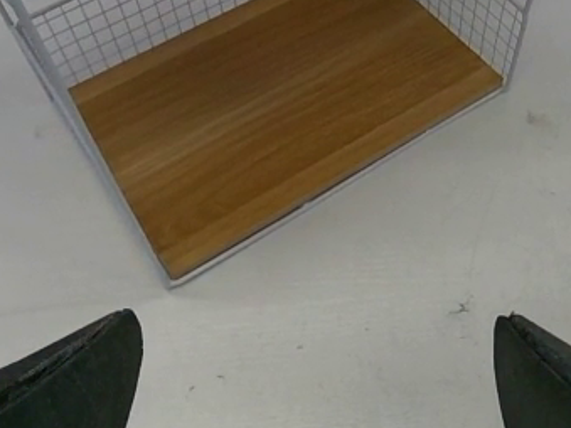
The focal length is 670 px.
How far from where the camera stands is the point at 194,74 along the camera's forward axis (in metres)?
0.53

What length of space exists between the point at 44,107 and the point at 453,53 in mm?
323

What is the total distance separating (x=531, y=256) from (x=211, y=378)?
225mm

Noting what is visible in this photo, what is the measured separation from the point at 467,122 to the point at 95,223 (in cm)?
28.2

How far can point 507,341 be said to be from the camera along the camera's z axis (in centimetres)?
13.5

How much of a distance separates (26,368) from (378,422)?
31.1 centimetres

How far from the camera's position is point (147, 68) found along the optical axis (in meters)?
0.53

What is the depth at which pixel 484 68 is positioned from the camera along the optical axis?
0.51m

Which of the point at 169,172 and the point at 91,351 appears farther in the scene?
the point at 169,172

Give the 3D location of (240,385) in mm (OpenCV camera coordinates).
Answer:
(-28, 105, 407)

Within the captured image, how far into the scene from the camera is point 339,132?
486mm

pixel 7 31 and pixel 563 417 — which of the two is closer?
pixel 563 417

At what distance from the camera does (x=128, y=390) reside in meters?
0.14

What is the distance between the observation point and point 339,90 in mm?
506

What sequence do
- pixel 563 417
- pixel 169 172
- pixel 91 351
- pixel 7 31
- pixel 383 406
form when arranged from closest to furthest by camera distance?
pixel 563 417 → pixel 91 351 → pixel 383 406 → pixel 169 172 → pixel 7 31

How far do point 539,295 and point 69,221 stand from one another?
12.85 inches

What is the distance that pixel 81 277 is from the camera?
1.497ft

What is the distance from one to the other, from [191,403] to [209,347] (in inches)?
1.44

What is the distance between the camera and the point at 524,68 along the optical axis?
20.49 inches

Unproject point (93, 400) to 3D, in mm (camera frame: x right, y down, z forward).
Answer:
(-35, 34, 122)

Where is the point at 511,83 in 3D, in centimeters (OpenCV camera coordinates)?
(17.8, -10.3, 51.3)

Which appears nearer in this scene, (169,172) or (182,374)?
(182,374)

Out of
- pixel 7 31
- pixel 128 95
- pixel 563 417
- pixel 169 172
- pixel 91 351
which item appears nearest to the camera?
pixel 563 417
